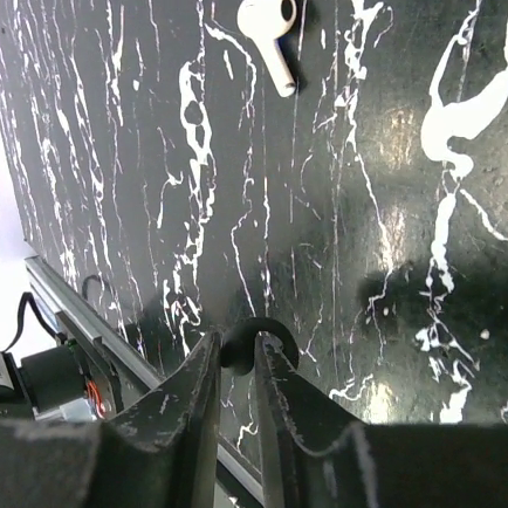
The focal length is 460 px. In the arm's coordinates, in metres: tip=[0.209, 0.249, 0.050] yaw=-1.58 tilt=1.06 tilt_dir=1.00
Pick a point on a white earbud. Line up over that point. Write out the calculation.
White earbud: at (265, 16)
Where the gripper would land: (239, 341)
Offset right in the image ~ -0.020 m, after correcting for the viewing angle (in raw pixels, the point is right of the landing spot)
Offset up in the image ~ 0.097 m
Image right, in the arm's axes = (cos(yaw), sin(yaw)) = (cos(-1.58), sin(-1.58)) = (-0.009, -1.000)
Image up, in the arm's axes = (-sin(yaw), cos(yaw)) = (1.000, -0.009)
Move = offset right * image right + offset up * image up = -0.020 * (-0.009, -1.000) + 0.097 * (1.000, -0.009) = (0.097, 0.019) m
New position = tip + move = (0.209, 0.249) + (0.097, 0.019) = (0.306, 0.268) m
Length of the move = sqrt(0.097**2 + 0.019**2) = 0.099 m
Lined up already (within 0.02 m)? 0.099 >= 0.02, so no
